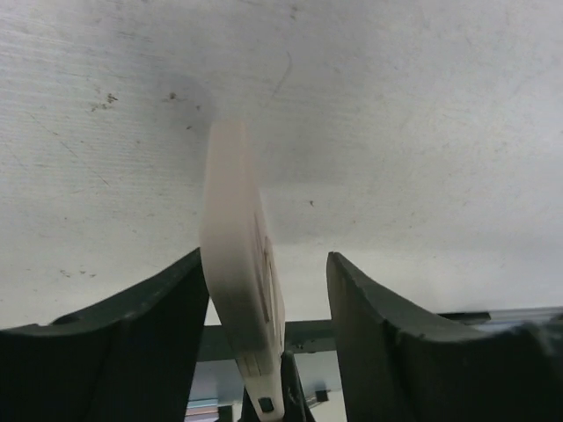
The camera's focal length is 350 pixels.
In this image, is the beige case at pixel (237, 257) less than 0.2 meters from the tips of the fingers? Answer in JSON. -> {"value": true}
